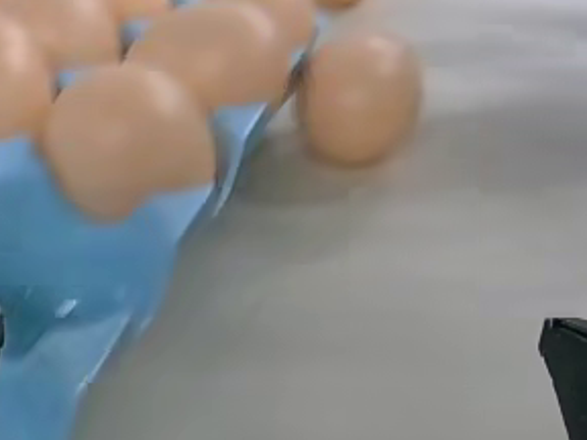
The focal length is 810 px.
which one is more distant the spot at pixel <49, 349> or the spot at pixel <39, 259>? The spot at pixel <39, 259>.
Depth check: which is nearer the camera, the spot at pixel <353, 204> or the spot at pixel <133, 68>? The spot at pixel <133, 68>.
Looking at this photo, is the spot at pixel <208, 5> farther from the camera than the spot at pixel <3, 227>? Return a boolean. True
